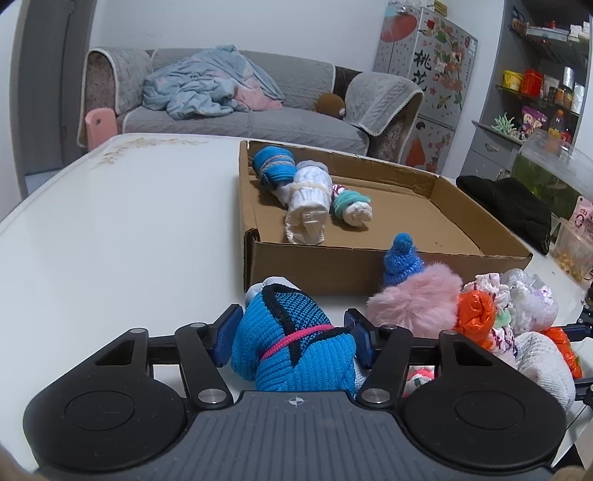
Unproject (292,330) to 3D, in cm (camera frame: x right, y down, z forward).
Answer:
(-0.2, 3.5, 11.6)

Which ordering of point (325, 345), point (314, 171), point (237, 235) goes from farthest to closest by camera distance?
point (314, 171) → point (237, 235) → point (325, 345)

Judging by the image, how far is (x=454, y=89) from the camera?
52.16 inches

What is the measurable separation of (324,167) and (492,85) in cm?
168.5

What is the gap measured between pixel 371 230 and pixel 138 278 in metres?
0.232

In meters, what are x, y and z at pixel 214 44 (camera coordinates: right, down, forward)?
(-0.522, -1.315, 1.348)

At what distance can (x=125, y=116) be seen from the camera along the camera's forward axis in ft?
3.177

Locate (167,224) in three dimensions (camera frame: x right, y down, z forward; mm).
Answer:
(-121, -24, 241)

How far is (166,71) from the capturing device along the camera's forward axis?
113.6 cm

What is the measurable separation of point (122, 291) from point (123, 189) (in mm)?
178

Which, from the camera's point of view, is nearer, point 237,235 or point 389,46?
point 237,235

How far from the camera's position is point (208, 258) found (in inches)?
8.48

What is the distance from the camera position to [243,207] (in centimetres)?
18.6

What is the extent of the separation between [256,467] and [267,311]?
0.293ft

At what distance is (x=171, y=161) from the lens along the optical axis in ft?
1.226

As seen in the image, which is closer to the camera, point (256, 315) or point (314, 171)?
point (256, 315)

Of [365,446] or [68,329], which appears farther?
[68,329]

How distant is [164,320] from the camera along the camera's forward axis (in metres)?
0.158

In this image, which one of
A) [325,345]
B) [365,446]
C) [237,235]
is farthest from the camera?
[237,235]

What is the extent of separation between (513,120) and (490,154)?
27.5 centimetres

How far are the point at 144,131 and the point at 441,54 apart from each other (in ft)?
5.490

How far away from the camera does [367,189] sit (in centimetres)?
39.9

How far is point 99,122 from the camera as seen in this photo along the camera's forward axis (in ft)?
2.619
